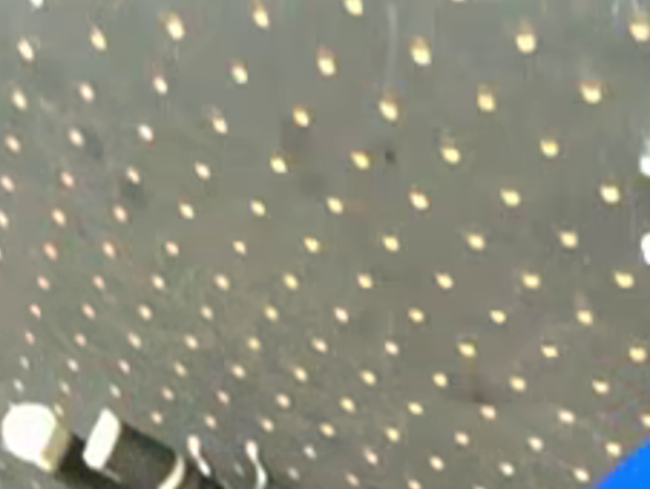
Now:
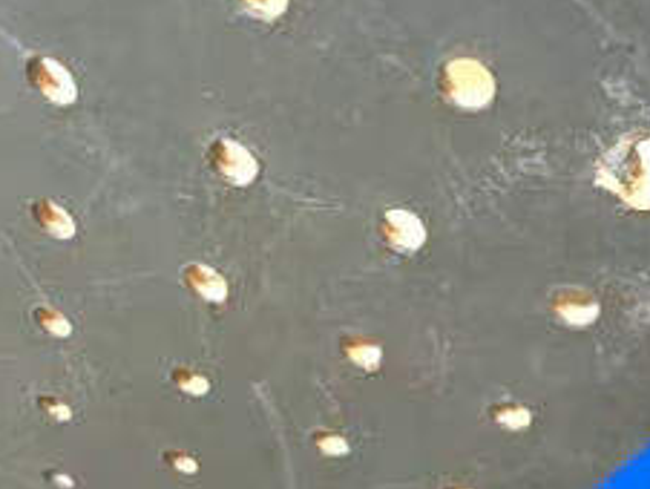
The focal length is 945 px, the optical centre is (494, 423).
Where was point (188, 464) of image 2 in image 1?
[328, 65]
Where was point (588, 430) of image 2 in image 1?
[563, 54]
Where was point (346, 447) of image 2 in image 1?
[428, 57]
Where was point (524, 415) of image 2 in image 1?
[531, 40]
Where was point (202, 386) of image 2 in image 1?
[358, 5]
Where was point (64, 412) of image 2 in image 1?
[263, 19]
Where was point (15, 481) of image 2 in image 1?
[206, 74]
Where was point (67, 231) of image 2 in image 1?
out of view
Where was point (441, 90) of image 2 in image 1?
out of view
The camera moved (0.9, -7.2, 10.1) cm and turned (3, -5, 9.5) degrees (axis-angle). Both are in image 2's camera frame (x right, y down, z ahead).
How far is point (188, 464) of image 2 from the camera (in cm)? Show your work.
In image 1: (328, 65)
Lens distortion: small
Without the rotation = (328, 65) rotated by (-3, 5, -9.5) degrees = (363, 149)
Shift in y = 149 - 464 = -315 px
Pixels from centre = 149 - 423 = -274 px
Depth = (focal length * move down - pixels from centre * move ahead) / shift = (945 * (-7.2) - (-274) * 10.1) / (-315) = (-6804 - (-2767.4)) / (-315) = -4036.6 / (-315) = 12.8 cm
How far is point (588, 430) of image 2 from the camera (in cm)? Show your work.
In image 1: (563, 54)
Lens distortion: small
Without the rotation = (563, 54) rotated by (-3, 5, -9.5) degrees = (587, 94)
Shift in y = 94 - 430 = -336 px
Pixels from centre = 94 - 423 = -329 px
Depth = (focal length * move down - pixels from centre * move ahead) / shift = (945 * (-7.2) - (-329) * 10.1) / (-336) = (-6804 - (-3322.9)) / (-336) = -3481.1 / (-336) = 10.4 cm
